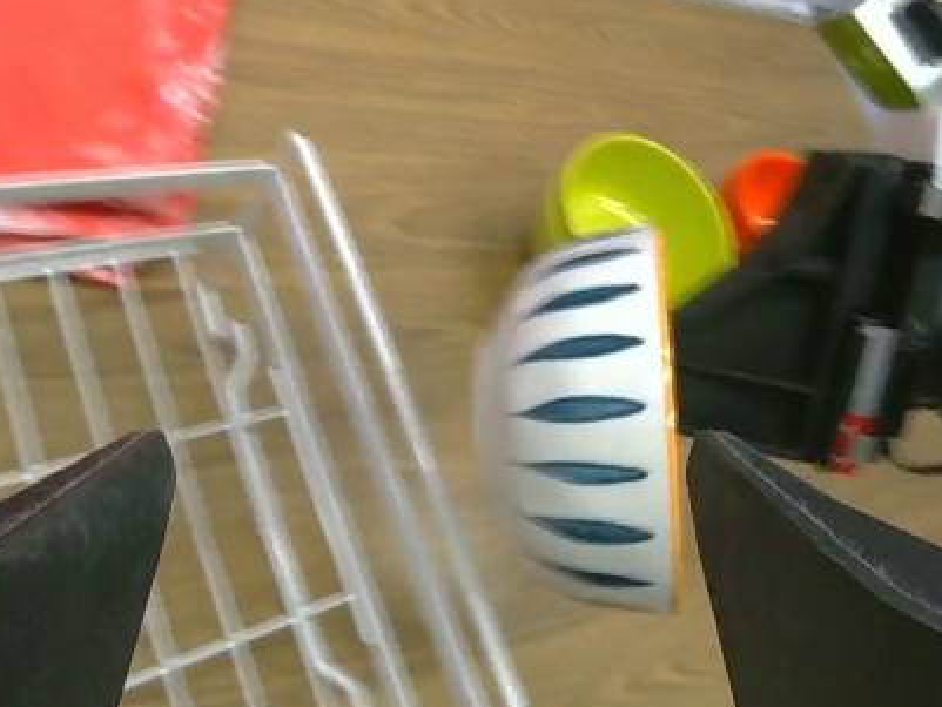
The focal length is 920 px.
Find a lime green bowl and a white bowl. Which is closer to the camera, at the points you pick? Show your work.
Lime green bowl: at (618, 182), depth: about 56.9 cm
White bowl: at (572, 400), depth: about 22.7 cm
Compare the depths: 22.7 < 56.9
Closer: white bowl
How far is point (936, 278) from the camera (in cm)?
27.3
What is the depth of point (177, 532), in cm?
40.5
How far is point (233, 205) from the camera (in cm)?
48.8
